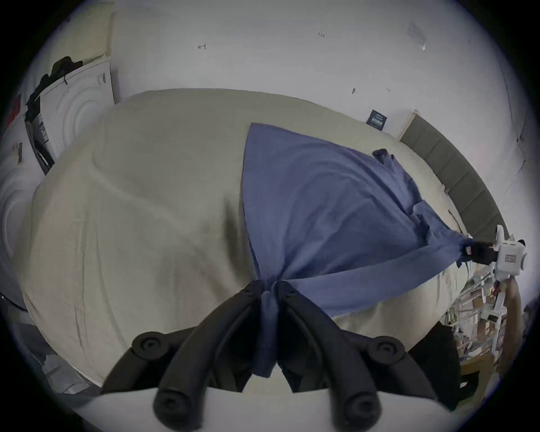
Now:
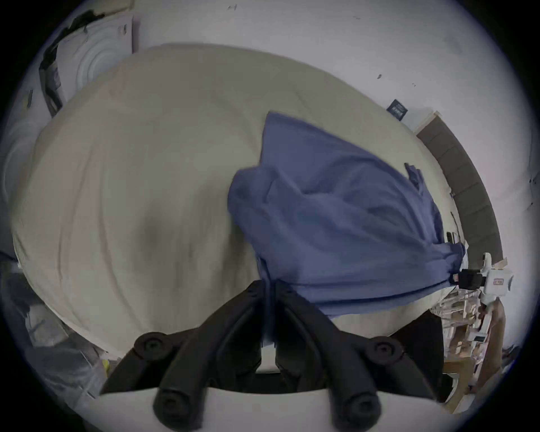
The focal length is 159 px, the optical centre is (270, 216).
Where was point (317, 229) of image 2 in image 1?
hidden
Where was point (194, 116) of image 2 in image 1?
[170, 198]
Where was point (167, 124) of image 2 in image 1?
[147, 210]
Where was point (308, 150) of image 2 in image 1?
[284, 217]
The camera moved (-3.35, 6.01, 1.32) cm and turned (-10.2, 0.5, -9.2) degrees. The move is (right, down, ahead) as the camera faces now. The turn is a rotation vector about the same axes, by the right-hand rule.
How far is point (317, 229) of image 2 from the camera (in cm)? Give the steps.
In image 1: hidden, so can't triangulate
Estimated depth ≈ 16.6 cm
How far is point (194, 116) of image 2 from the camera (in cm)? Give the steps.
In image 1: (170, 198)
Lens distortion: too large to triangulate
Estimated depth ≈ 19.0 cm
